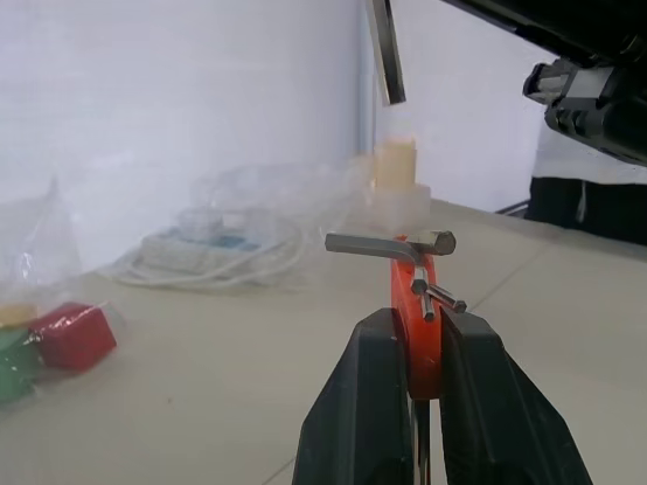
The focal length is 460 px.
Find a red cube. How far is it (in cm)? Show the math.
Position in the image: (74, 335)
Edge pixels: (60, 306), (87, 369)
Apparent span = √((87 − 60)² + (369 − 306)²) = 69 px
Real span ≈ 5.7 cm
Depth = focal length × real span ÷ apparent span = 460 × 5.7 ÷ 69 = 38.0 cm
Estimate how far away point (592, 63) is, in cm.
11.1
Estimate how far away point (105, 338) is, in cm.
39.2
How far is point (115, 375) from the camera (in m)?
0.374
